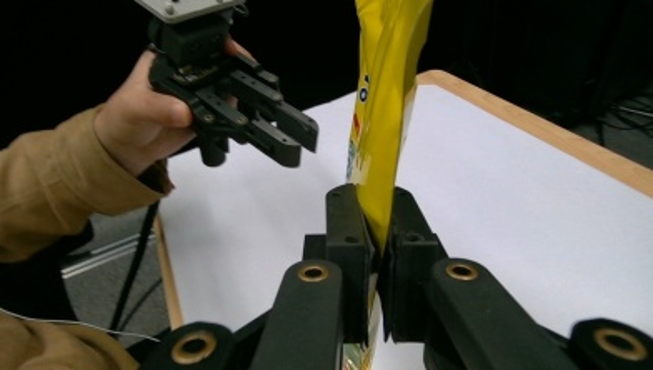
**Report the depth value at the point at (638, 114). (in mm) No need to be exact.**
1588 millimeters

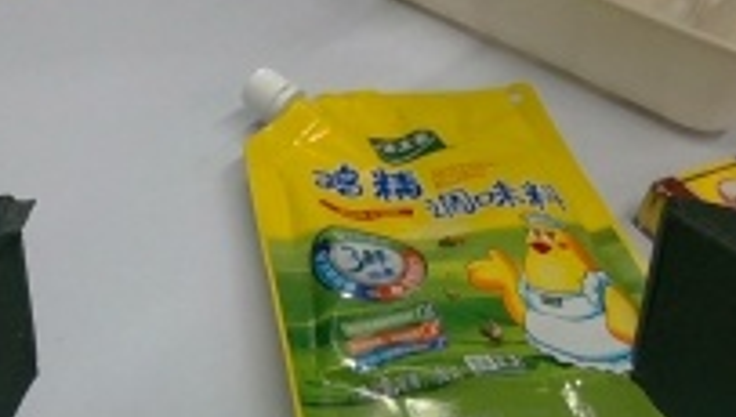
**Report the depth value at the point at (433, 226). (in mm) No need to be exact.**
304 millimeters

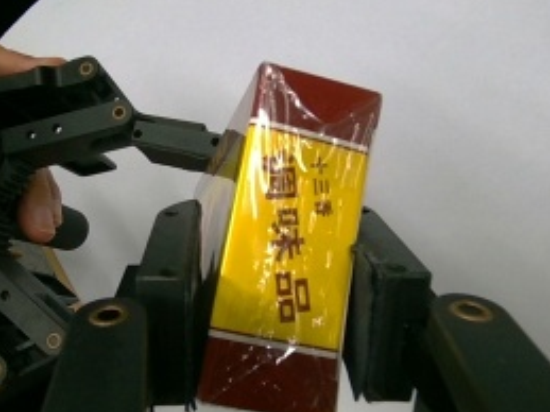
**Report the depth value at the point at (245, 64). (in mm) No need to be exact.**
332 millimeters

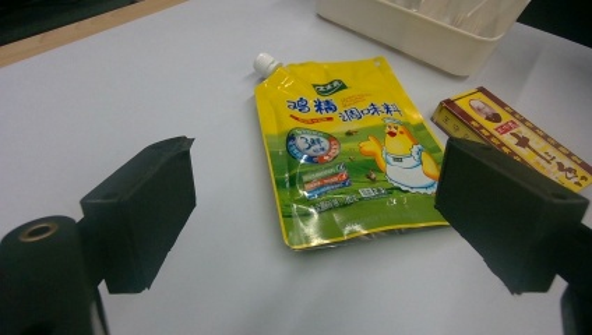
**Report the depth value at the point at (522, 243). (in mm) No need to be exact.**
70 millimeters

